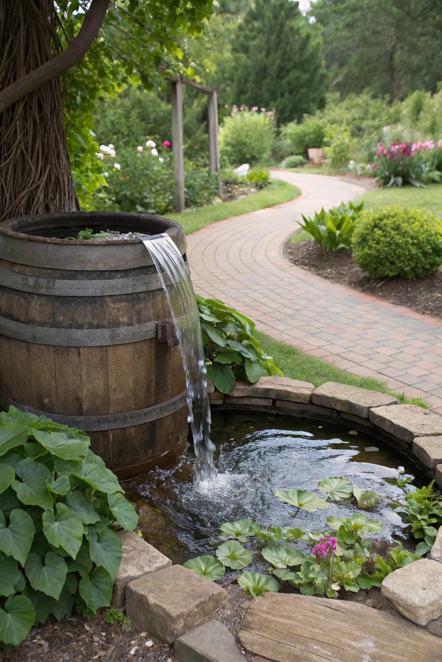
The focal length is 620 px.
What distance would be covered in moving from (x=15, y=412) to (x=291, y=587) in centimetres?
116

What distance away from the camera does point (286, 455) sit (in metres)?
3.18

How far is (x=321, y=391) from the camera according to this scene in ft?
11.5

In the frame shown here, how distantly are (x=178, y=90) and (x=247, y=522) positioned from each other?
8236 mm

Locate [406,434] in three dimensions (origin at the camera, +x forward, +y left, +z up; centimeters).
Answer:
(312, -94, -52)

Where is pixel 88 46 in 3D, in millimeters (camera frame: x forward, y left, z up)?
(3146, 674, 1448)

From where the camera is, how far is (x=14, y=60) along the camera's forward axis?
10.5 feet

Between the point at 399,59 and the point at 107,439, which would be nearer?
the point at 107,439

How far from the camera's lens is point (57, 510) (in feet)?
6.24

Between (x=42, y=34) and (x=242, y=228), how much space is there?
20.8 ft

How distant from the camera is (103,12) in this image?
3.17 metres

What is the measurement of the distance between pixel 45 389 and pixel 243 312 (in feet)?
10.3

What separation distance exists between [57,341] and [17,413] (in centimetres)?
39

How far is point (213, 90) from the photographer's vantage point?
1077 cm

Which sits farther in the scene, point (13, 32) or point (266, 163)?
point (266, 163)

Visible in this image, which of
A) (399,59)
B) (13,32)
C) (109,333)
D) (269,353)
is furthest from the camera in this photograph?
(399,59)

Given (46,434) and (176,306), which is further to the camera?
(176,306)

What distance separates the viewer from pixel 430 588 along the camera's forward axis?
1958 mm

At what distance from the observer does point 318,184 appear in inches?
569

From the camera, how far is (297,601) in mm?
1996

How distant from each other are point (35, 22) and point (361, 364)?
292cm

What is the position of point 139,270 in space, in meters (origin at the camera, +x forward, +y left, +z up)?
(2.52, 0.33, 0.25)

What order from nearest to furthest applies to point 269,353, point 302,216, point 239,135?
1. point 269,353
2. point 302,216
3. point 239,135
